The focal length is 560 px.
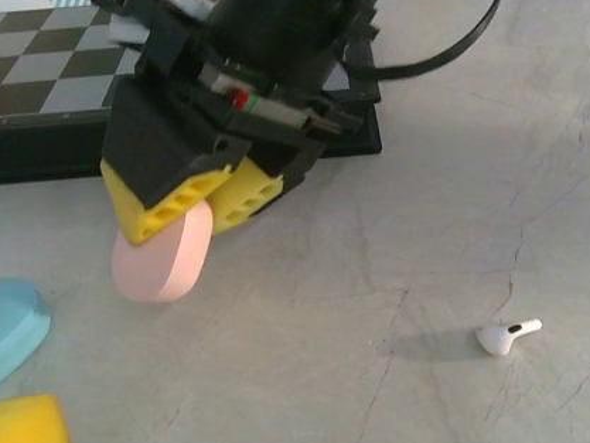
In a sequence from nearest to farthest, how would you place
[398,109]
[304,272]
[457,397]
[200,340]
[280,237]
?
[457,397]
[200,340]
[304,272]
[280,237]
[398,109]

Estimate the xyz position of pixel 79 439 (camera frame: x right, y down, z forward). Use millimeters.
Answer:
(-94, 96, 252)

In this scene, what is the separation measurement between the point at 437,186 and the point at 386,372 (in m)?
0.13

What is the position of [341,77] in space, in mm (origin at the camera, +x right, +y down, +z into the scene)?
(31, -94, 359)

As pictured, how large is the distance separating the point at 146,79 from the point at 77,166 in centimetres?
15.9

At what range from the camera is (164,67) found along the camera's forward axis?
0.685 feet

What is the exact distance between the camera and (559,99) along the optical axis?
386 millimetres

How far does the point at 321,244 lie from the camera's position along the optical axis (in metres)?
0.32

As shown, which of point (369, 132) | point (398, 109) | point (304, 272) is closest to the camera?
point (304, 272)

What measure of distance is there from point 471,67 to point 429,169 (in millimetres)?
131

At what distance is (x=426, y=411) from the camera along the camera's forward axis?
239 millimetres

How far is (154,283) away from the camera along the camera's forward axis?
27.1 cm

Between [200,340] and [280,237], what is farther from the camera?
[280,237]

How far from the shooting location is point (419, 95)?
0.41m

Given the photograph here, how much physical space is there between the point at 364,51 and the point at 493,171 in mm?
123

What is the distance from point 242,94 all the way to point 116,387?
15.2 centimetres

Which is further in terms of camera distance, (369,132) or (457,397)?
(369,132)

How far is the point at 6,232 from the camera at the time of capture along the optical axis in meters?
0.35

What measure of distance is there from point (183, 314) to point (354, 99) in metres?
0.16

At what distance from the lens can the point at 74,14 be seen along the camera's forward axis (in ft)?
1.54

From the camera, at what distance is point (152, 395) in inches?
10.34

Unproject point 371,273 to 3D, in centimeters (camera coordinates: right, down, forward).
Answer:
(4.1, 2.8, 29.6)

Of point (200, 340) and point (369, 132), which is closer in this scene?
point (200, 340)
